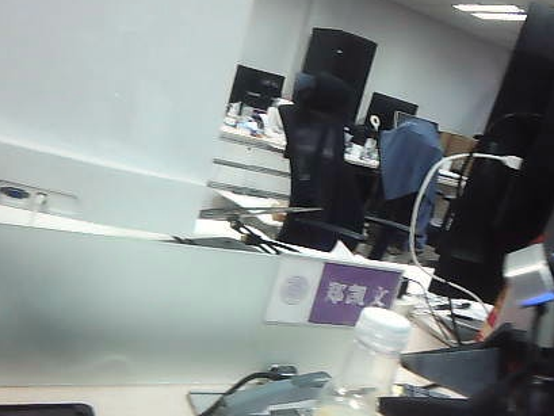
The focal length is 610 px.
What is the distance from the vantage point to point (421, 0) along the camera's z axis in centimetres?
623.9

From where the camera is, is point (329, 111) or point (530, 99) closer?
point (530, 99)

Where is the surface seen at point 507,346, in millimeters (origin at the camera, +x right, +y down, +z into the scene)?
(161, 97, 419)

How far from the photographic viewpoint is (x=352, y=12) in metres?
6.305

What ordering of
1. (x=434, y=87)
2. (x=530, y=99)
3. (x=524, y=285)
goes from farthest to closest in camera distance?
(x=434, y=87) → (x=530, y=99) → (x=524, y=285)

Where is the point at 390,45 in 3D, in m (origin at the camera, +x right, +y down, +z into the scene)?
(1.164, -1.656, 6.333)

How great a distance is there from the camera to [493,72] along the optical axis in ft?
20.769

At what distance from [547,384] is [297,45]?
6.229m

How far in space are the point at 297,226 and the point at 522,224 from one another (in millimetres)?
1096

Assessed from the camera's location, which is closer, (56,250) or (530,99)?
(56,250)

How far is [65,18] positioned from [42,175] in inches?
6.77

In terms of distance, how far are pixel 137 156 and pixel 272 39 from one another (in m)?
5.771

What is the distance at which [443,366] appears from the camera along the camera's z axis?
1.425ft

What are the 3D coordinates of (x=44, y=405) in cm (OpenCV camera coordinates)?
(-21.9, 18.7, 58.5)

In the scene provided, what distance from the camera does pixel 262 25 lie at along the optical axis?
20.427 feet

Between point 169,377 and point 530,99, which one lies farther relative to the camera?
point 530,99

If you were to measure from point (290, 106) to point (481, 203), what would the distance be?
134.6 cm

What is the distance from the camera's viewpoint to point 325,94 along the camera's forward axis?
7.630ft

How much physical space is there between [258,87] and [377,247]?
11.379ft

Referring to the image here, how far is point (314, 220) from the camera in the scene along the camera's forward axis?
6.942 ft

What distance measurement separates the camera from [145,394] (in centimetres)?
65.1

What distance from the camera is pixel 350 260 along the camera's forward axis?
28.94 inches

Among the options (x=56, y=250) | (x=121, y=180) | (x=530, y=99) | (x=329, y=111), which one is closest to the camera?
(x=56, y=250)
